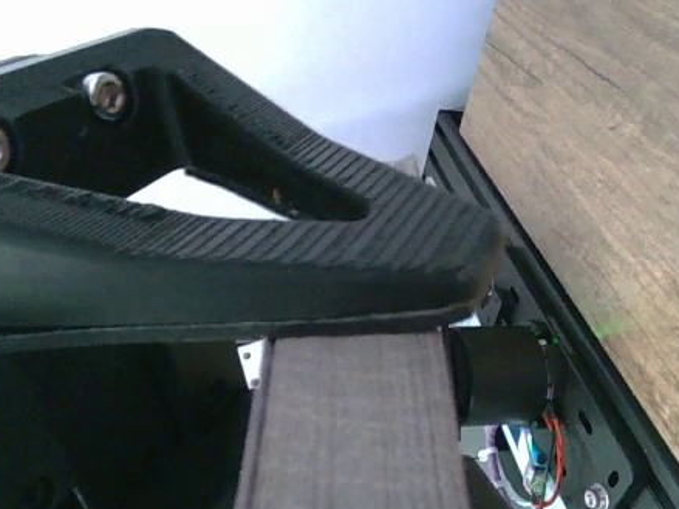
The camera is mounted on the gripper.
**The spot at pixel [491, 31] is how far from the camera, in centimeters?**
Looks like 49 cm.

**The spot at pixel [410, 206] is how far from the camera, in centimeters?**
Looks like 7 cm.

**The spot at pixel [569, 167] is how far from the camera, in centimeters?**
Looks like 37 cm.

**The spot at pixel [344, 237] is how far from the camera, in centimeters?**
Looks like 7 cm.

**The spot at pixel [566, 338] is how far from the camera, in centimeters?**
Looks like 36 cm.

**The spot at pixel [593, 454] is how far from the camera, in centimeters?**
Looks like 32 cm.

